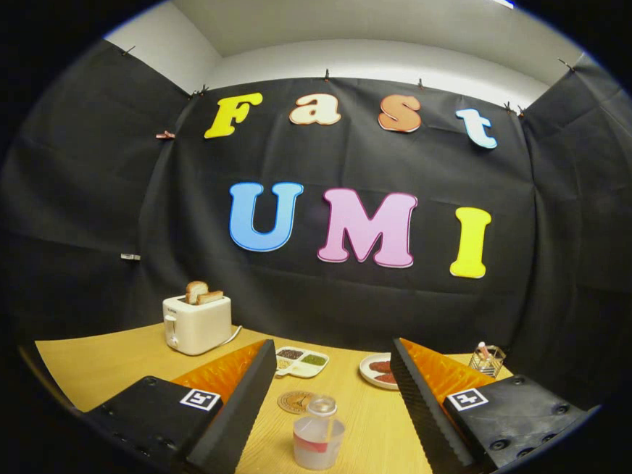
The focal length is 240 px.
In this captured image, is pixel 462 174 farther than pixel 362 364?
Yes

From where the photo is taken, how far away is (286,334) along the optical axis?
790 mm

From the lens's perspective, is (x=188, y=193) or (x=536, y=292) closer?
(x=536, y=292)

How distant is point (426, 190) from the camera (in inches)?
30.11

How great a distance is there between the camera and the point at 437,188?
0.758m

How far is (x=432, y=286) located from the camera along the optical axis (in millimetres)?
714

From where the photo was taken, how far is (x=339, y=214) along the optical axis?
2.651 ft

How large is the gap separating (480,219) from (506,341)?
22.44 inches

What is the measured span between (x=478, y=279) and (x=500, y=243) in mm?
179

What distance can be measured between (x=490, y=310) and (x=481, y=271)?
0.178 meters

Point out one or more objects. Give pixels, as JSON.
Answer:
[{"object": "worktop", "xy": [85, 367]}, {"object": "bottle", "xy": [319, 418]}]

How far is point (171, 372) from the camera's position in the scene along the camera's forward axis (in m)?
0.371

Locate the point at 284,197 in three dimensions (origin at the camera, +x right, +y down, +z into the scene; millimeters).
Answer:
(-118, -167, 862)

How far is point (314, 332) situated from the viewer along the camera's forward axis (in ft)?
2.531

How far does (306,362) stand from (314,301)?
317 millimetres

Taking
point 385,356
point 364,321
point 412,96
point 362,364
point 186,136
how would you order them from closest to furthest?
point 362,364 < point 385,356 < point 364,321 < point 412,96 < point 186,136

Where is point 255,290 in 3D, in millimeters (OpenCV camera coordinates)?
(-226, 222, 837)

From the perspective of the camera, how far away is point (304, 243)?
2.698 feet
